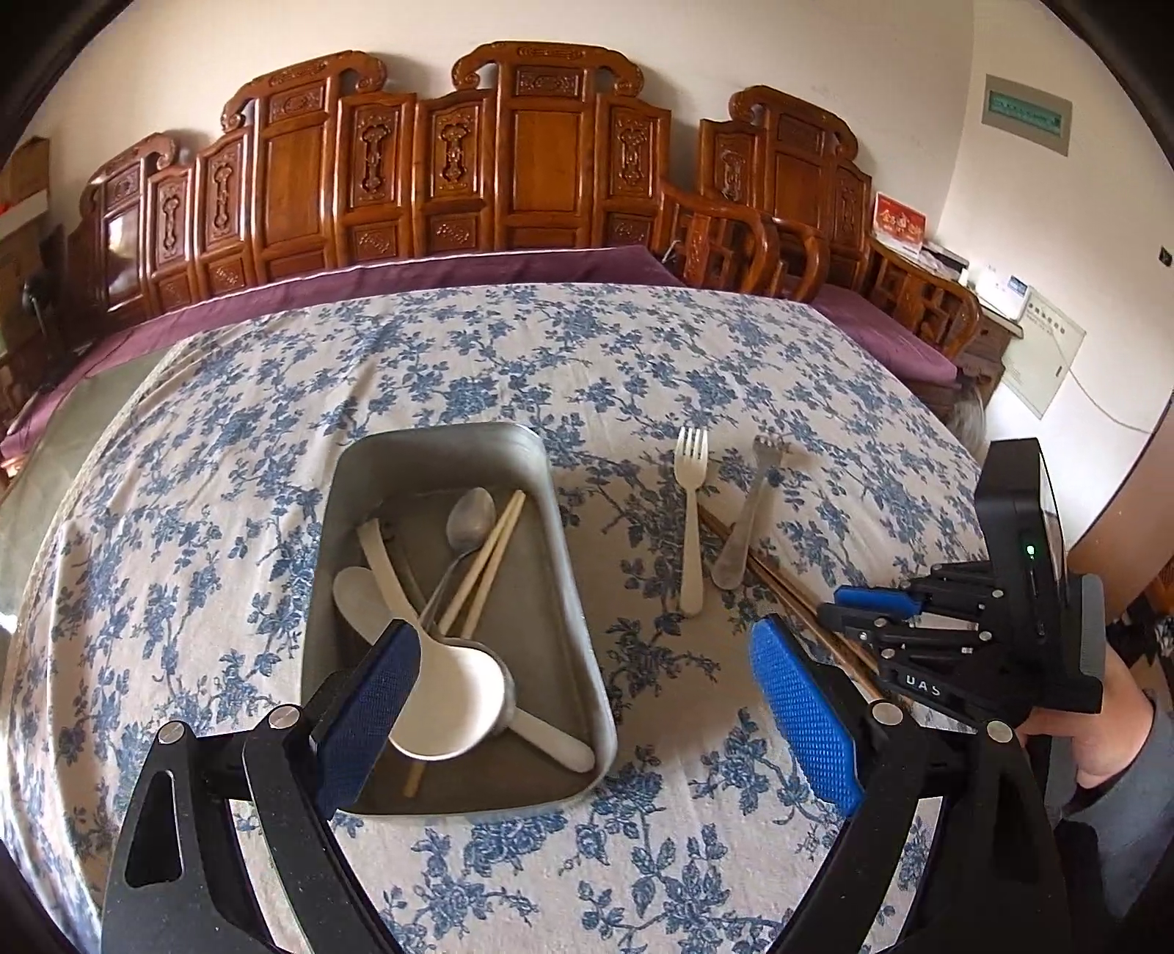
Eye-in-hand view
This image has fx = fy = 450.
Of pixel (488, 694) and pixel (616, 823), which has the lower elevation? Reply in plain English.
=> Pixel (616, 823) is lower.
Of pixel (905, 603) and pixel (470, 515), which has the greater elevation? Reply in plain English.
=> It's pixel (905, 603).
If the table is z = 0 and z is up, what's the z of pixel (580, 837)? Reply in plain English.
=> Its height is 0.0 cm.
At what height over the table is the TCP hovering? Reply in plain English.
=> The tips are 10.1 cm up.
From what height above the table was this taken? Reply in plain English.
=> The camera is at 21.9 cm.
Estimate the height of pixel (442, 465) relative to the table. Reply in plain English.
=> Its height is 2.6 cm.
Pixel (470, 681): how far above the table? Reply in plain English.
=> Its height is 3.8 cm.
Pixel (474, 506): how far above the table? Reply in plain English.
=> Its height is 1.6 cm.
